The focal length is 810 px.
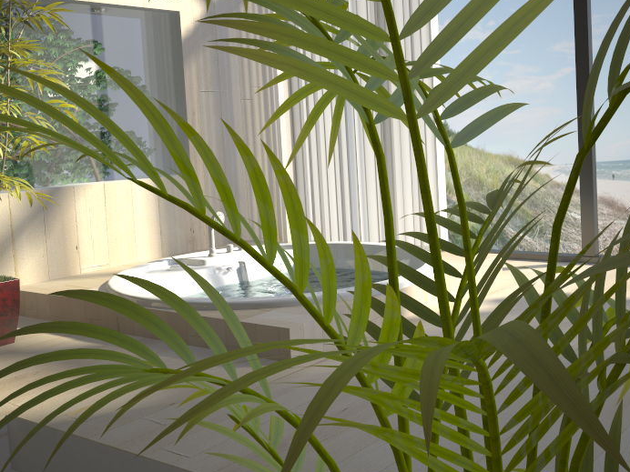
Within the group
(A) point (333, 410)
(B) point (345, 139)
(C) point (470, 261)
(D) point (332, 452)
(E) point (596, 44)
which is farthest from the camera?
(E) point (596, 44)

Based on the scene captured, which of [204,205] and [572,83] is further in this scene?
[572,83]

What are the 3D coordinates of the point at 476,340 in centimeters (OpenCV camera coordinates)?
(6, 4, 31)

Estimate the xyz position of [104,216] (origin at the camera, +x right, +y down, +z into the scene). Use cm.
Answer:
(-114, -11, 442)

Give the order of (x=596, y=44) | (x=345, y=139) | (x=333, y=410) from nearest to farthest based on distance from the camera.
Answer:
(x=333, y=410)
(x=345, y=139)
(x=596, y=44)

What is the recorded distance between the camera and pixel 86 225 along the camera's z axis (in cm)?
433

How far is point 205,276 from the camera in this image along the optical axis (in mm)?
4227

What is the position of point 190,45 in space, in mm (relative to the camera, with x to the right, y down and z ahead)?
(-747, -1151, 4825)

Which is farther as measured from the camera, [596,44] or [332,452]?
[596,44]

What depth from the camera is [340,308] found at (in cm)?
310

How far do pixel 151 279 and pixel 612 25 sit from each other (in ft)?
11.8

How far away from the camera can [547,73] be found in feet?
45.1

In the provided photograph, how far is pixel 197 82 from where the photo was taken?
488 cm

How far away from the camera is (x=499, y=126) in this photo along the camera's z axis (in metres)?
14.0

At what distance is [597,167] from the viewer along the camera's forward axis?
1381 cm

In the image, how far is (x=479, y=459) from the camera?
77.2 inches

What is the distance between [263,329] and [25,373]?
87 centimetres

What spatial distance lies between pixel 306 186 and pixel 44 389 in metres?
2.92

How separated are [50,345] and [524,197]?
11825mm

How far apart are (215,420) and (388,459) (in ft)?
1.92

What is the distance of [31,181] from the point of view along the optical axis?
4.13 metres

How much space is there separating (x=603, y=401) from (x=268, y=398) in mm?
239

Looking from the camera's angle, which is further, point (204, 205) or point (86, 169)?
point (86, 169)
